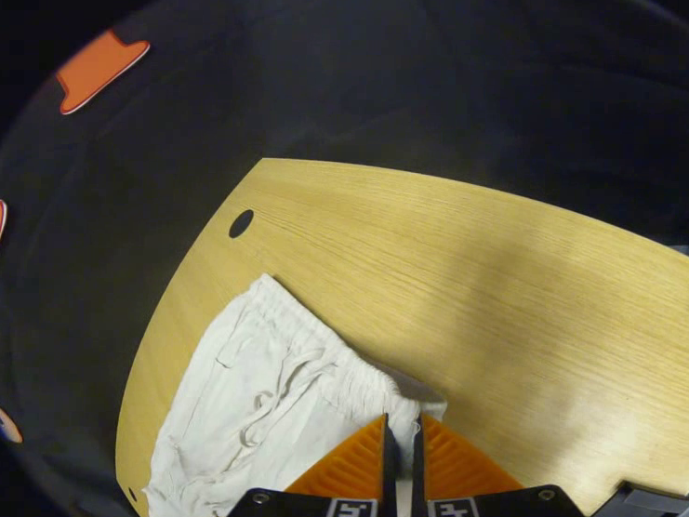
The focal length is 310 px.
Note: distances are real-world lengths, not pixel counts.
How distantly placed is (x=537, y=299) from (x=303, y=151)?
57.2 cm

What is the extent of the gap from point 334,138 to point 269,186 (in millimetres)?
225

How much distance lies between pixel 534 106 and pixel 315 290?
571mm

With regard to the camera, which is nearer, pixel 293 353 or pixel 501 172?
pixel 293 353

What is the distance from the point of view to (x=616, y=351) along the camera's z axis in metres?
0.13

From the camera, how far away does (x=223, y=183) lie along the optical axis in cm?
52.2

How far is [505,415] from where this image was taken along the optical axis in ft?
0.50

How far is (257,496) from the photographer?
59 millimetres

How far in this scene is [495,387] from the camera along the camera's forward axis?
0.548 ft

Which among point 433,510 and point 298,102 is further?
point 298,102

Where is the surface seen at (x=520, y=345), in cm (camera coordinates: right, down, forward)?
(12.2, 6.8, 17.4)

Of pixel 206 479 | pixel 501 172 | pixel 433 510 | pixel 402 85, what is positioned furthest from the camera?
pixel 501 172

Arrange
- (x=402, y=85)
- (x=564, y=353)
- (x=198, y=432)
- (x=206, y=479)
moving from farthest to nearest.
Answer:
(x=402, y=85)
(x=198, y=432)
(x=206, y=479)
(x=564, y=353)

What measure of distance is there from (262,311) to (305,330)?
0.233 ft

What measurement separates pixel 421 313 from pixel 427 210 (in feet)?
0.40

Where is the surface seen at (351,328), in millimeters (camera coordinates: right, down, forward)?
(6, 69, 254)

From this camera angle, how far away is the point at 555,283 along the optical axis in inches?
7.23

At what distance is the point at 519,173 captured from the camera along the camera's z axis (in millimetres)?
605

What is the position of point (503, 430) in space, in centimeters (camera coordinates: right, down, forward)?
(10.2, 12.9, 14.6)

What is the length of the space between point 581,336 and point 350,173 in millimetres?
348

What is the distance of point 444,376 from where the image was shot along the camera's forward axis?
0.626ft

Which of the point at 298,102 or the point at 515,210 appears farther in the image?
the point at 298,102

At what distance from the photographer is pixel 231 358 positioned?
295mm
